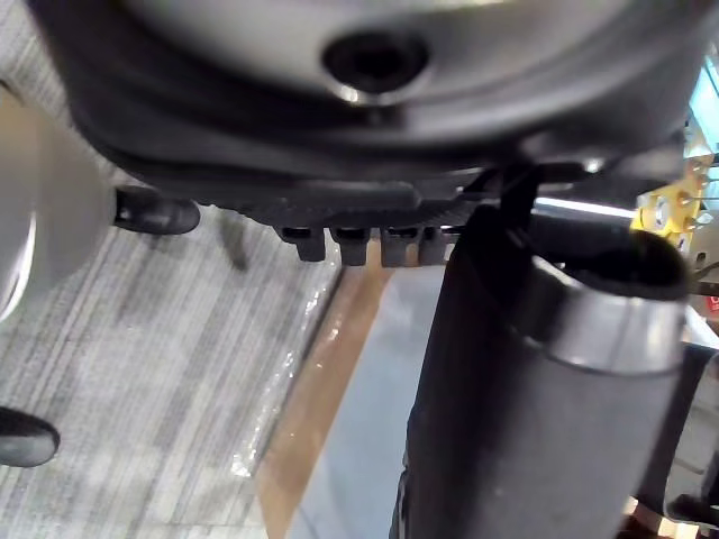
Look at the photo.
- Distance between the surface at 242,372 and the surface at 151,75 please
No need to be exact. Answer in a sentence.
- The Euclidean distance from the surface at 242,372 to the surface at 151,75 measures 69 centimetres.
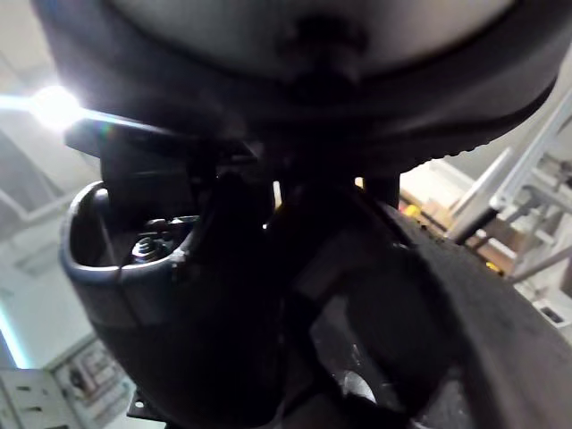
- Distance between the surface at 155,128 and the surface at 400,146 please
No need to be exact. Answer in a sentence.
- The Euclidean distance from the surface at 155,128 to the surface at 400,146 measures 6 centimetres.
